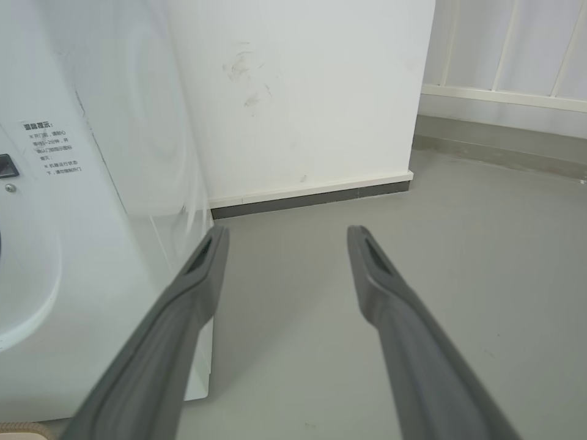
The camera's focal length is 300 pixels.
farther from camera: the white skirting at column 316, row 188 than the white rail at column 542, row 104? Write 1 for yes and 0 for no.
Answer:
0
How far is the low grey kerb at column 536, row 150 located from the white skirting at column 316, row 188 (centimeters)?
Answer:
92.4 cm or so.
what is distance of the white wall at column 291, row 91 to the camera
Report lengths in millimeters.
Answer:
I'd say 839 mm.
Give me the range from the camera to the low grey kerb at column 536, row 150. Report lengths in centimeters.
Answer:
I'd say 120.4 cm.
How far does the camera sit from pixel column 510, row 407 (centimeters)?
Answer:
The depth is 51.9 cm.
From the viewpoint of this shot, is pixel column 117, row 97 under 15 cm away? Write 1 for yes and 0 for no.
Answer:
0
